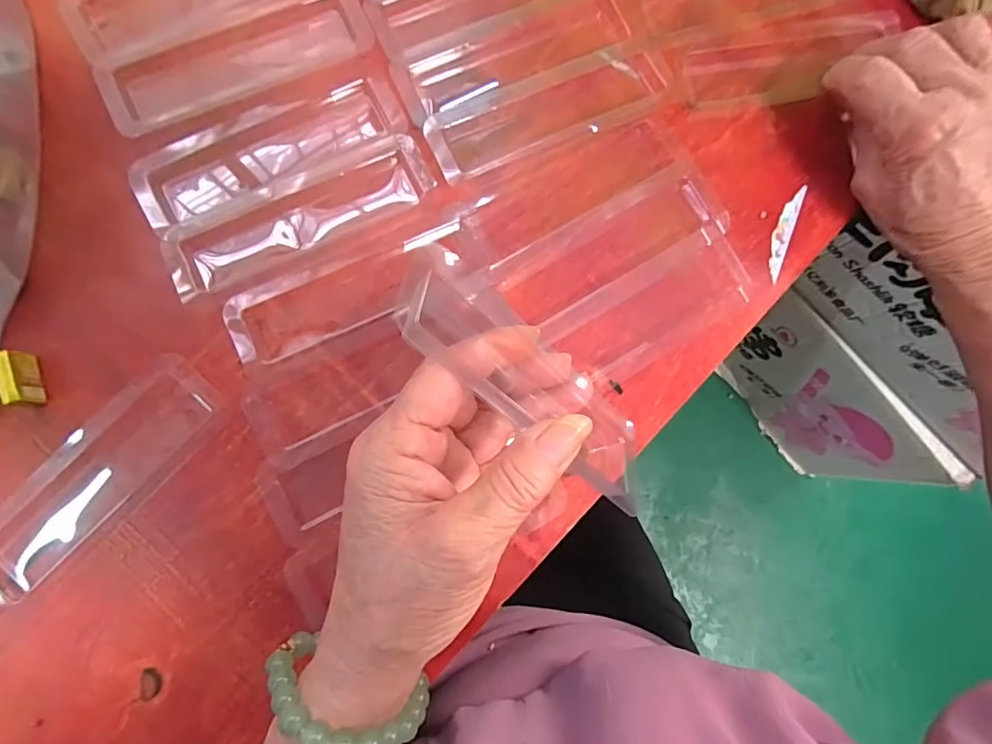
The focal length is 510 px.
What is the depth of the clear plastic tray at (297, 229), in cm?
26.8
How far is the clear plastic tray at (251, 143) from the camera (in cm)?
27.1
